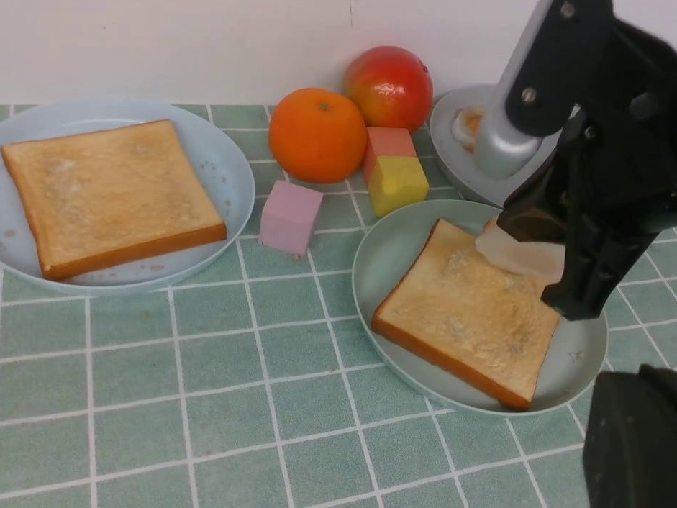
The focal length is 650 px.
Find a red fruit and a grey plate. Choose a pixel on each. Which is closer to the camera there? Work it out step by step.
Red fruit: pixel (388, 87), depth ≈ 52.1 cm
Grey plate: pixel (451, 144), depth ≈ 58.5 cm
Comparison: 52.1 < 58.5
Answer: red fruit
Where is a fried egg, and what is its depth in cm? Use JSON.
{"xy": [519, 258], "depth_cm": 43.0}
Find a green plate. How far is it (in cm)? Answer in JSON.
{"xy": [389, 263], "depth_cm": 47.3}
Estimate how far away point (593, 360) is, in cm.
45.2
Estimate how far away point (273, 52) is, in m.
0.540
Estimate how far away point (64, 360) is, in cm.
37.2
